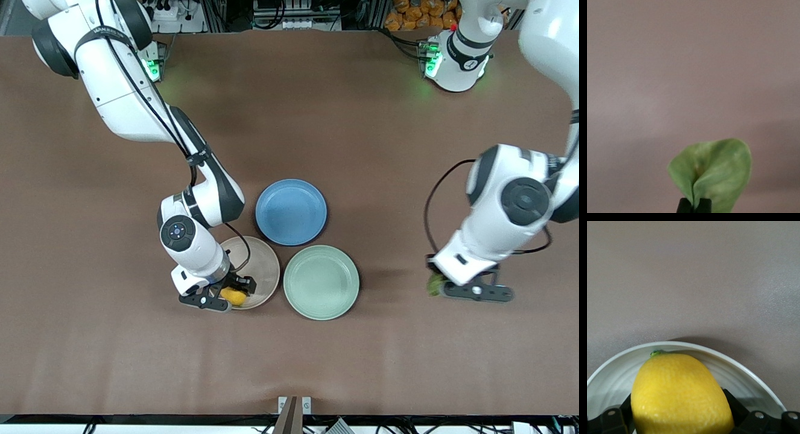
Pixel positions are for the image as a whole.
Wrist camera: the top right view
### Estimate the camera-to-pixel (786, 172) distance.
Approx. 32.2 cm

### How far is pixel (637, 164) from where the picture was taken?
Approx. 34.4 cm

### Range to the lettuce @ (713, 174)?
Approx. 14.9 cm

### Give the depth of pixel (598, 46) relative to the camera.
Approx. 35.5 cm

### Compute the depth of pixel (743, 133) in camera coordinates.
Approx. 33.0 cm

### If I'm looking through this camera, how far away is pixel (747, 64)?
Approx. 33.2 cm

